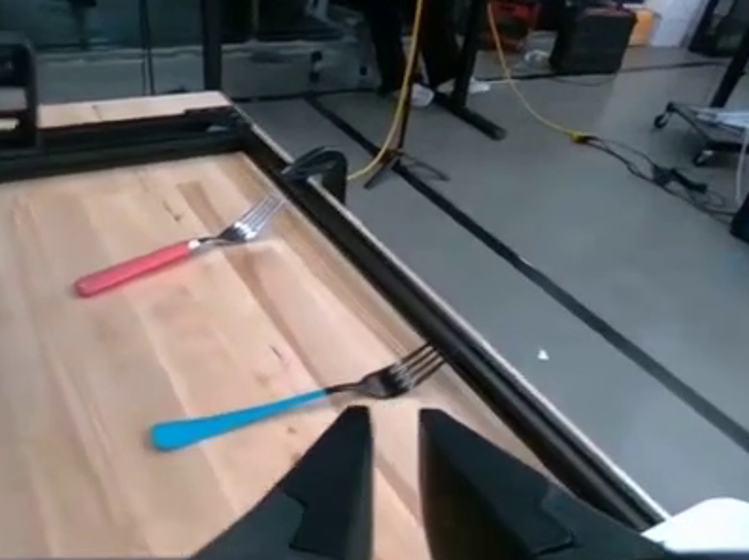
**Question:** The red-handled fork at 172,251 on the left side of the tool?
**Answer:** yes

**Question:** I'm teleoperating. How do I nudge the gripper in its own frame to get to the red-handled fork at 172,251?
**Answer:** left: 0.152 m, down: 0.064 m and forward: 0.399 m

